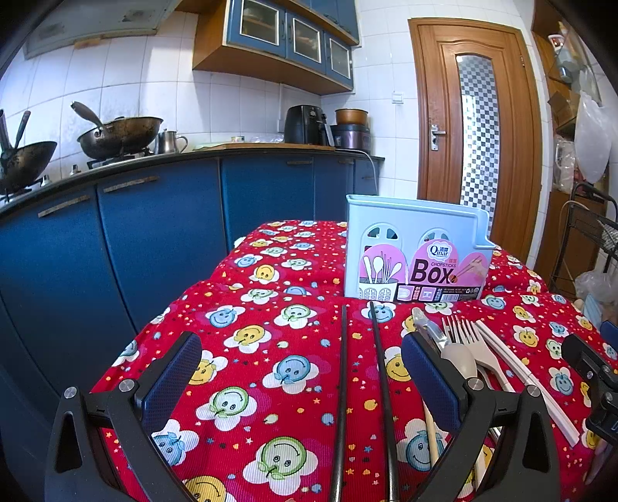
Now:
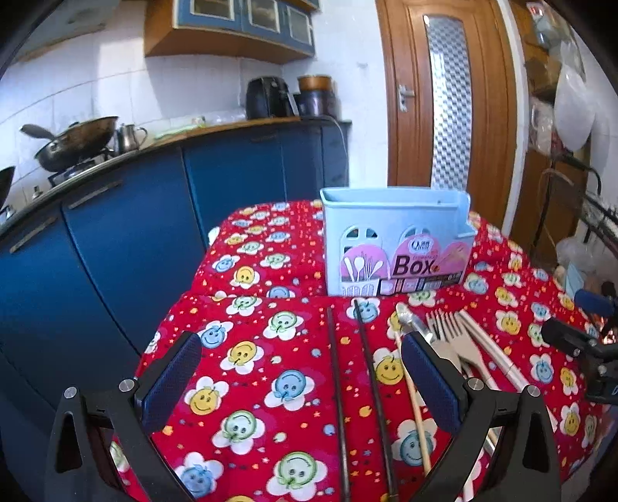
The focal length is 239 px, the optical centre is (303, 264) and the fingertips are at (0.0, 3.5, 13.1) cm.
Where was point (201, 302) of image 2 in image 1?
[217, 288]
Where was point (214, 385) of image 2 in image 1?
[213, 359]
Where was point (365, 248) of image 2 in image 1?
[385, 248]
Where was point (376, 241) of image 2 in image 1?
[396, 242]
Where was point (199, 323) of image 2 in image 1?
[211, 305]
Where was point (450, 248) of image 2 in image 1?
[469, 259]
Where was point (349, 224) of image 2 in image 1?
[371, 223]
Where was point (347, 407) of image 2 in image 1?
[351, 398]
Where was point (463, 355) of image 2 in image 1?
[480, 360]
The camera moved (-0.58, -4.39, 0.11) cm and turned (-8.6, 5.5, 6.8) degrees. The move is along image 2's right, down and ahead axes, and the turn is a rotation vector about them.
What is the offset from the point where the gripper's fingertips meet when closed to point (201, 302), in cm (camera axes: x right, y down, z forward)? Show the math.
In image 1: (217, 288)
Lens distortion: small
With the camera's turn undone = (217, 288) rotated by (8.6, -5.5, -6.8) degrees = (192, 264)
Parallax in y = 264 - 302 = -38 px
Pixels from centre = 264 - 264 = 0 px
Depth = (focal length * move down - pixels from centre * move ahead) / parallax = (239 * (-4.39) - 0 * 0.11) / (-38) = (-1049.21 - 0) / (-38) = -1049.21 / (-38) = 27.6 cm
Right of the camera: about -12.8 cm
Down from the camera: about 4.7 cm
Offset = (right, down, depth) - fingertips = (-12.8, 4.7, 27.6) - (0.0, 3.5, 13.1) = (-12.8, 1.2, 14.5) cm
If I closed now, would that point be between the fingertips? no
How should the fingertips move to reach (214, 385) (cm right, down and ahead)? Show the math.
In image 1: (213, 359)
Lens distortion: too large to triangulate
Estimated depth: about 17.9 cm
Right of the camera: about -7.8 cm
Down from the camera: about 10.5 cm
Offset = (right, down, depth) - fingertips = (-7.8, 10.5, 17.9) - (0.0, 3.5, 13.1) = (-7.8, 7.0, 4.8) cm
If I closed now, would that point be between the fingertips? no
